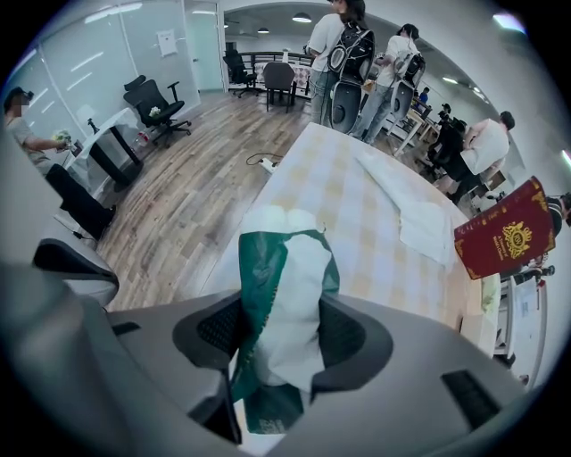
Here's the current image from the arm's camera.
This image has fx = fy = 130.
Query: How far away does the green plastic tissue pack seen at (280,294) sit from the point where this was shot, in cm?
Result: The camera is 7.9 centimetres from the green plastic tissue pack seen at (280,294).
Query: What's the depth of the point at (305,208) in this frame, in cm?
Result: Maybe 19.8 centimetres.
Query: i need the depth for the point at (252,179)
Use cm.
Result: It's roughly 117.0 centimetres from the lens.
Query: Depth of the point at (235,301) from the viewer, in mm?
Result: Depth: 86 millimetres.
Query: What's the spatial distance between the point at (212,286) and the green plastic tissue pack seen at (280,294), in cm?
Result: Best guess: 10.6 centimetres.
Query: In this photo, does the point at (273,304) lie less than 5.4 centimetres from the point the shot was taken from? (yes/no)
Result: No
